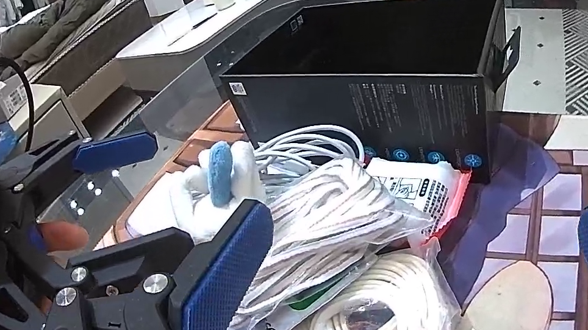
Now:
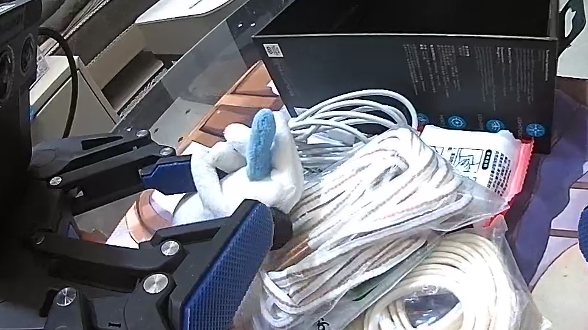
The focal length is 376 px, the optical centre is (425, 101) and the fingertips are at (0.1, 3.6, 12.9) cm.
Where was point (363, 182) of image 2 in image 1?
[308, 202]
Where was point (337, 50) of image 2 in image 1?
[295, 90]
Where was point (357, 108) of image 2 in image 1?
[309, 141]
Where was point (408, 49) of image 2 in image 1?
[353, 87]
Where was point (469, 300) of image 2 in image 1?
[403, 313]
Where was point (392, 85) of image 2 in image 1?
[341, 121]
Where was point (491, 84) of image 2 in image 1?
[428, 118]
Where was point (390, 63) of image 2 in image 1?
[339, 101]
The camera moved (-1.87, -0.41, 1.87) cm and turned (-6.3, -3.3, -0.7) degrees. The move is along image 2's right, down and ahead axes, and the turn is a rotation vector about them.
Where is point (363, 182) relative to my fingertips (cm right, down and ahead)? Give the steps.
Same point in image 1: (308, 202)
Lens distortion: too large to triangulate
Depth by eye ≈ 14.3 cm
Right of the camera = (x − centre x) × depth ÷ focal length = (363 − 425) × 14.3 ÷ 376 = -2.4 cm
Down from the camera = (y − centre y) × depth ÷ focal length = (182 − 101) × 14.3 ÷ 376 = 3.1 cm
From the fingertips = (right, down, depth) − fingertips = (-2.4, 3.1, 14.3) − (0.1, 3.6, 12.9) = (-2.5, -0.5, 1.4) cm
Between the fingers? maybe
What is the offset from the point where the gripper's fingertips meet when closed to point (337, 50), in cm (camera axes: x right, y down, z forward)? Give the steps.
Same point in image 1: (295, 90)
Lens distortion: too large to triangulate
Depth by eye ≈ 19.4 cm
Right of the camera ≈ -4.7 cm
Down from the camera ≈ -2.7 cm
From the fingertips = (right, down, depth) − fingertips = (-4.7, -2.7, 19.4) − (0.1, 3.6, 12.9) = (-4.8, -6.3, 6.5) cm
Between the fingers? no
